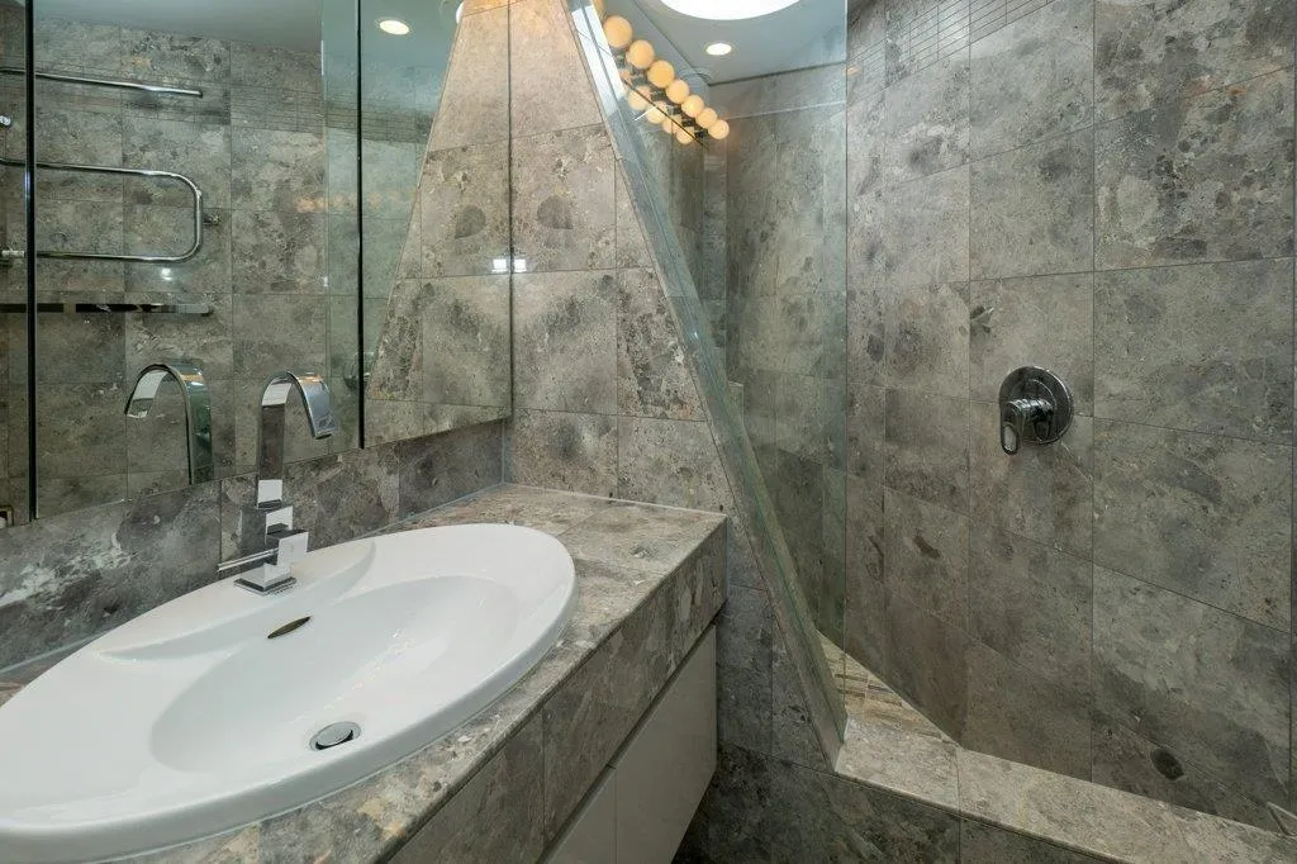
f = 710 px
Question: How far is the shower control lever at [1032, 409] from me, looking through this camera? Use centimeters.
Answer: 129cm

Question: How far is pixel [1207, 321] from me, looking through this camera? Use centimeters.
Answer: 110cm

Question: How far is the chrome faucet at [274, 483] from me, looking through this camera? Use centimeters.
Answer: 79cm

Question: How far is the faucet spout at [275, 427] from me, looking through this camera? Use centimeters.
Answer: 80cm

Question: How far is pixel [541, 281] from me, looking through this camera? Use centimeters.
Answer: 126cm

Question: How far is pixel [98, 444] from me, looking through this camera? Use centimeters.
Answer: 75cm

